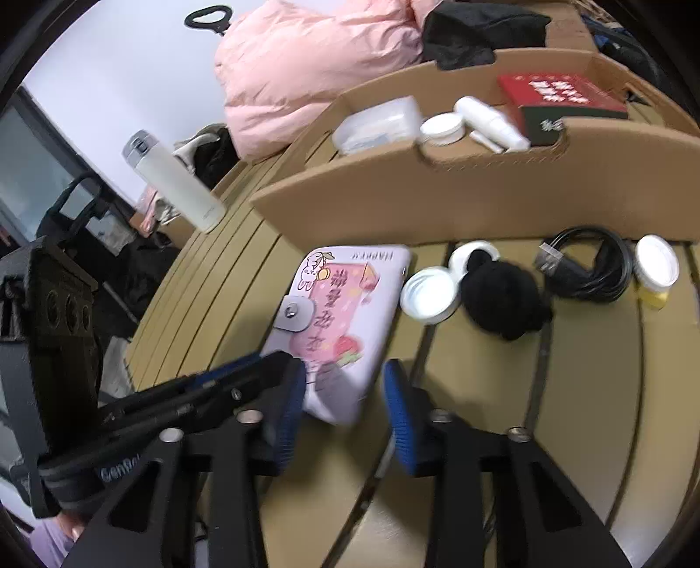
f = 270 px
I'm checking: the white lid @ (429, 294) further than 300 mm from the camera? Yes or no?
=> no
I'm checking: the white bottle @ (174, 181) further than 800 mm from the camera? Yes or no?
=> no
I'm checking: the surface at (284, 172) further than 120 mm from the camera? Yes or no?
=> yes
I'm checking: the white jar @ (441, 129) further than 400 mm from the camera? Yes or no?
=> no
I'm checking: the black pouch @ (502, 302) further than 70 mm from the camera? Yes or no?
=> yes
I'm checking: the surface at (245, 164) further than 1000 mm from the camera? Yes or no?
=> no
